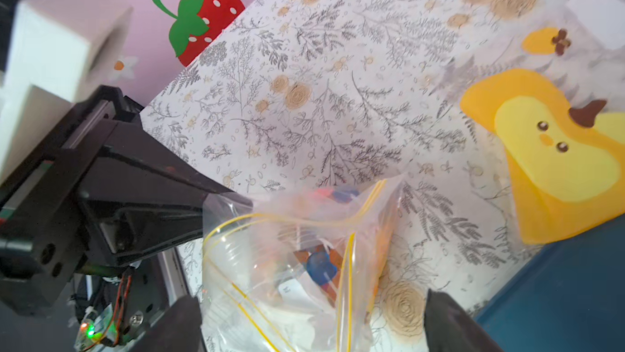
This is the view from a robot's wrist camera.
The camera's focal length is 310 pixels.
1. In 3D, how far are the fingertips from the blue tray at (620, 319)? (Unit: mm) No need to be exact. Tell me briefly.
I'd put it at 229 mm.
